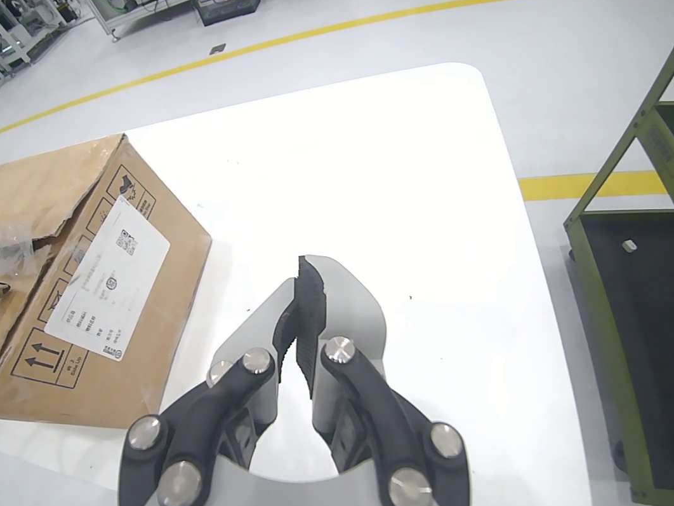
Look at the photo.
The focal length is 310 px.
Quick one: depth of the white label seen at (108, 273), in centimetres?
Roughly 25.9 centimetres from the viewpoint.
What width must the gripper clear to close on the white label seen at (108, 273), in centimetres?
6.8 centimetres wide.
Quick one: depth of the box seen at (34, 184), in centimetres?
About 27.5 centimetres.
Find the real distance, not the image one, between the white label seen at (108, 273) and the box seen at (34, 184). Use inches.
About 4.8 inches apart.
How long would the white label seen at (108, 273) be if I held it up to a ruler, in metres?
Looks like 0.129 metres.
